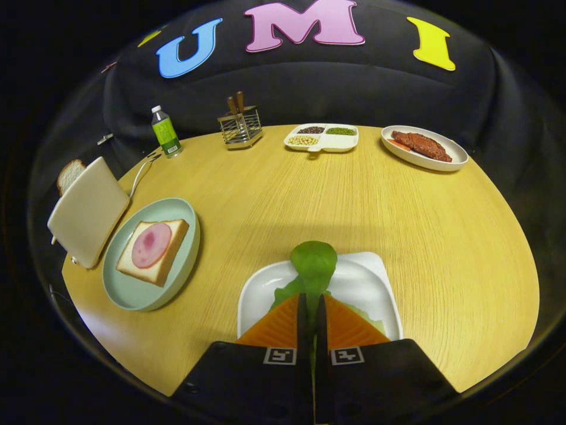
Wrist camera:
In this picture, how far from the camera is point 267,348? Roughly is fine.
=> 64 mm
Camera-to-point 175,264 range? Roughly is fine.
=> 215 mm
Please report the distance between the lens and point 430,320. Roughly is fine.
=> 107 mm
